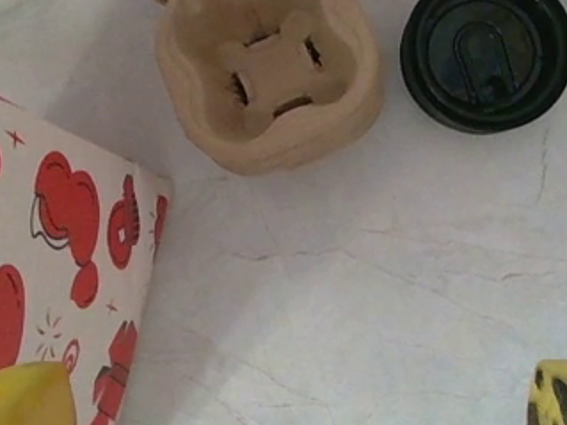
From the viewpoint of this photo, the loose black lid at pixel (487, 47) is 15.0 inches away.
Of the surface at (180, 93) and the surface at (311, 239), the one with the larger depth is the surface at (311, 239).
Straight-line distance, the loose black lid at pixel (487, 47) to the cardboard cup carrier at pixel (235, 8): 5.6 inches.
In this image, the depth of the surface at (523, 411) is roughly 14.9 inches.
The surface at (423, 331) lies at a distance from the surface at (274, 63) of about 6.7 inches.
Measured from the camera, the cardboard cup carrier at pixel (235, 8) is 14.5 inches away.
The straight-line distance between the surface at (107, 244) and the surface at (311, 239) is 4.9 inches.
